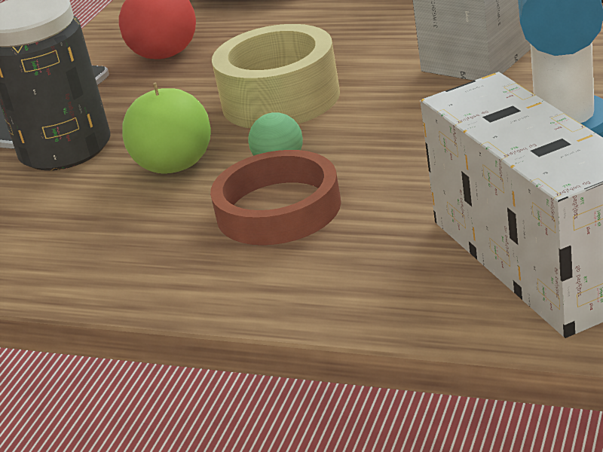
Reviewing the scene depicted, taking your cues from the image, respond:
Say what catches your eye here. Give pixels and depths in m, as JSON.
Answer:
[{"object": "box", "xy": [521, 194], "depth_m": 0.718}]

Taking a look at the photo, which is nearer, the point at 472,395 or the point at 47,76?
the point at 472,395

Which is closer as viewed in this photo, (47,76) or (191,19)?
(47,76)

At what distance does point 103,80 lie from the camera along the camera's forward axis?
115.5 cm

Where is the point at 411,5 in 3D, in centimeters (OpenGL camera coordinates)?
(10.7, 21.5, -118.8)

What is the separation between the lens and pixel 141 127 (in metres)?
0.944

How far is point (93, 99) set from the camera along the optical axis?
1.008 meters

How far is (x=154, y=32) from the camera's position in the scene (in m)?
1.134

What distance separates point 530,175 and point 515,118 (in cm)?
7.0

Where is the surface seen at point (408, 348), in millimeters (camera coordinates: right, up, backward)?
(66, -75, -748)

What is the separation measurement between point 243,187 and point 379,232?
0.126 meters

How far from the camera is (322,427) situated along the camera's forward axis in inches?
70.77

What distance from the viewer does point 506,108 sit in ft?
2.549

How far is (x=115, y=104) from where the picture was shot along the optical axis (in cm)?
110.8

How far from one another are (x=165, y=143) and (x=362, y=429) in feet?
3.064

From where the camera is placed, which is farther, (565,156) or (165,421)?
(165,421)

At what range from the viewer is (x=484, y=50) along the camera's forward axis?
100.9cm

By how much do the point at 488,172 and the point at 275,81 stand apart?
295 millimetres
